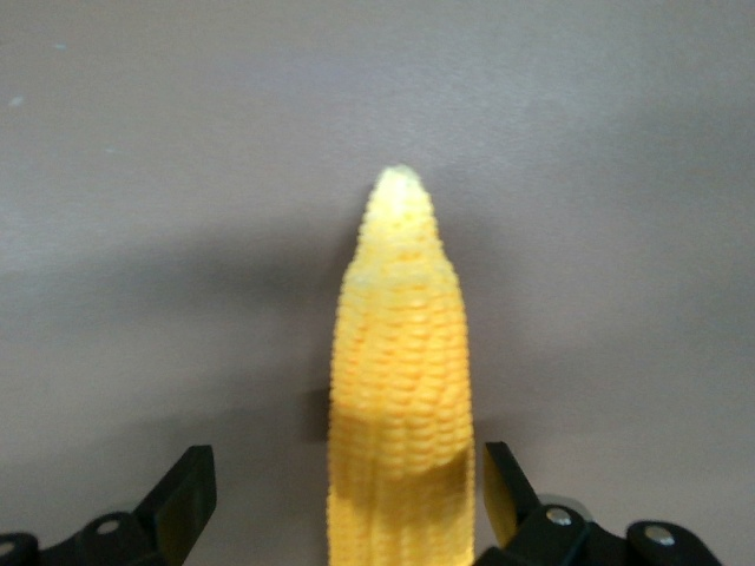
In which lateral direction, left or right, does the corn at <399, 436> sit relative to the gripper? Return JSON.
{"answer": "right"}

